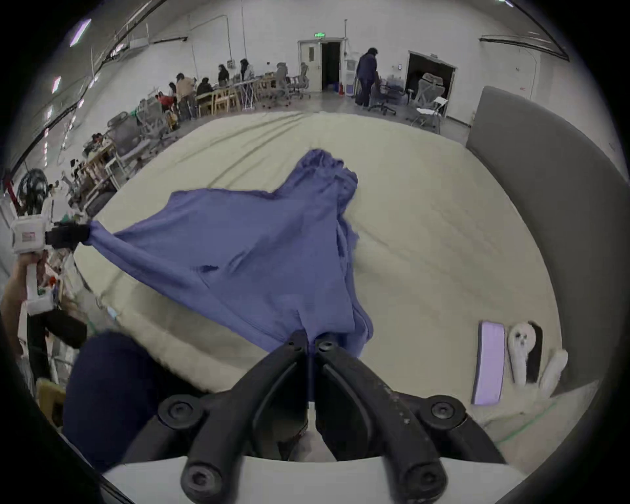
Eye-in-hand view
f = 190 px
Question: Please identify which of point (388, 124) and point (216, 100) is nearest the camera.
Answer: point (388, 124)

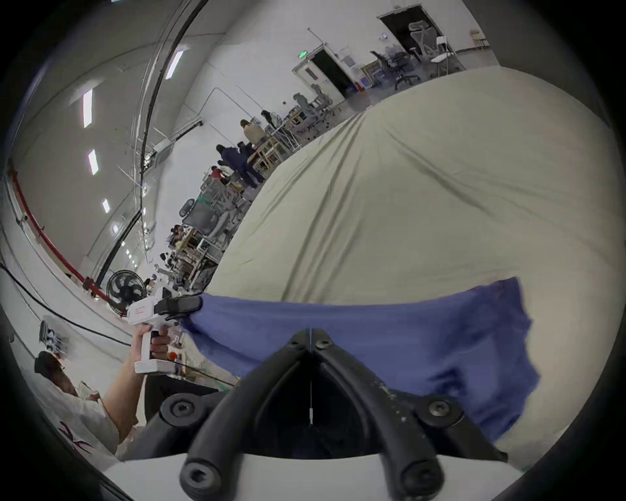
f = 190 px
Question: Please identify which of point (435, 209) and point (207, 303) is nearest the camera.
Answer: point (435, 209)

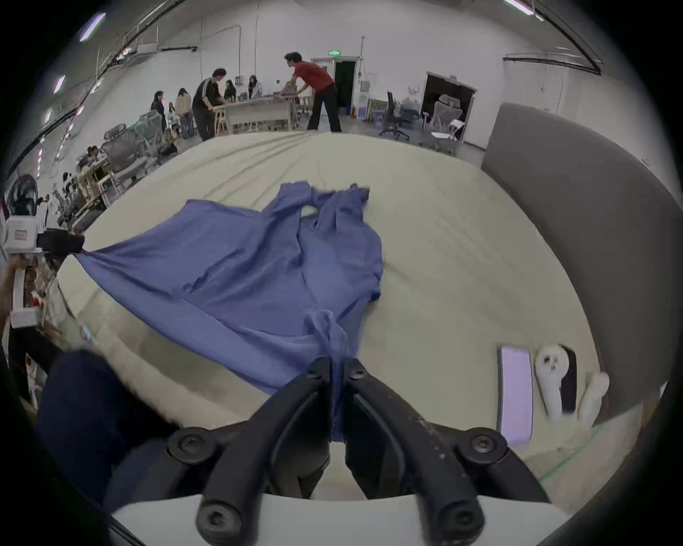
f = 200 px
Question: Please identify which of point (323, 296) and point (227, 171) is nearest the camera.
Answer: point (323, 296)

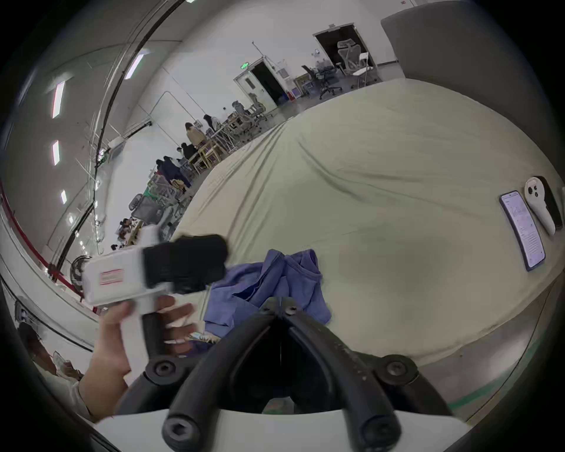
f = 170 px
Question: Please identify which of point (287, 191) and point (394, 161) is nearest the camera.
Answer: point (394, 161)

